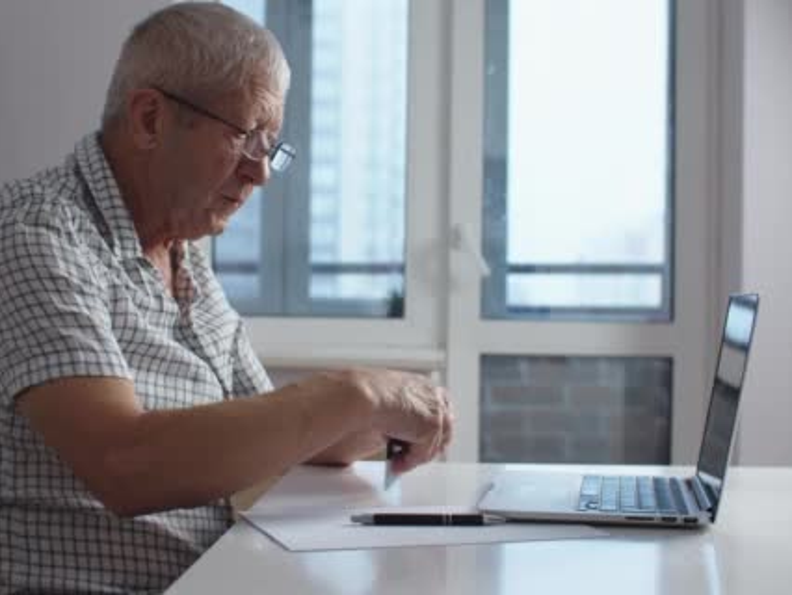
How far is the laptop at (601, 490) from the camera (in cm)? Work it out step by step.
Opposite edges: (479, 510), (758, 293)
Physical size across the line of sight ~ 37.2 cm
Size in pixels = sqrt((758 - 479)**2 + (510 - 293)**2) = 353 px
Focal length ~ 1120 px
Distance = focal length * physical size / size in pixels = 1120 * 37.2 / 353 = 118.0 cm
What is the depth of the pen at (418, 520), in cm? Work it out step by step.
Opposite edges: (350, 519), (503, 519)
Physical size across the line of sight ~ 14.4 cm
Size in pixels = 503 - 350 = 153 px
Distance = focal length * physical size / size in pixels = 1120 * 14.4 / 153 = 105.4 cm
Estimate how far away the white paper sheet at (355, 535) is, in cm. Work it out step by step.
Opposite edges: (258, 531), (605, 531)
Physical size across the line of sight ~ 31.5 cm
Size in pixels = 605 - 258 = 347 px
Distance = focal length * physical size / size in pixels = 1120 * 31.5 / 347 = 101.7 cm
